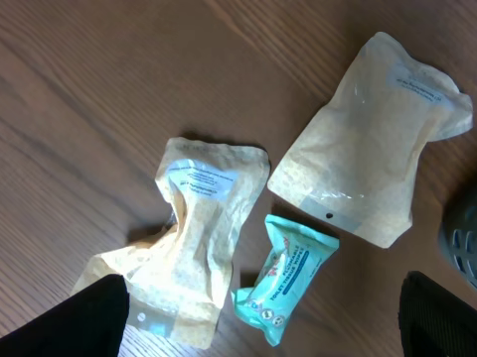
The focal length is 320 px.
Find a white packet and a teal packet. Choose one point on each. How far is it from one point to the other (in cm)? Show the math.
White packet: pixel (397, 108), depth ≈ 32.6 cm
Teal packet: pixel (265, 302), depth ≈ 32.4 cm
Difference in the image plane ≈ 23.8 cm
Depth difference = 32.6 - 32.4 = 0.2 cm
Distance = √(difference in the image plane² + depth difference²) = √(23.8² + 0.2²) = 23.8 cm
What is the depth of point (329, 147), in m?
0.34
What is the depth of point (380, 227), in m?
0.35
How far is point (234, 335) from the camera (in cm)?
36.5
